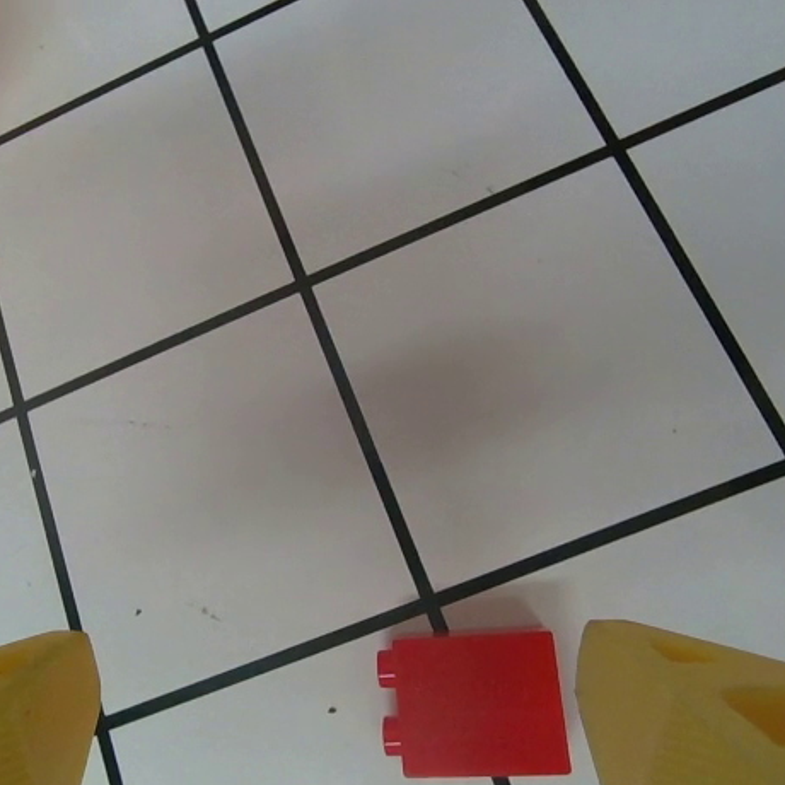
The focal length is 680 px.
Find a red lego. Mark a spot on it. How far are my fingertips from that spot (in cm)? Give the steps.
Where the fingertips would meet: at (333, 663), depth ≈ 9.3 cm
Red lego: at (480, 693), depth ≈ 16.0 cm
Ahead = object depth − fingertip depth = 16.0 − 9.3 = 6.7 cm
Right of the fingertips ≈ 3.7 cm
Down from the fingertips ≈ 3.2 cm
Straight-line distance = √(ahead² + right² + down²) = √(6.7² + 3.7² + 3.2²) = 8.3 cm
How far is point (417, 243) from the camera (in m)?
0.201
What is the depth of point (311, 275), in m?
0.206
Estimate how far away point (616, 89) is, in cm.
19.9
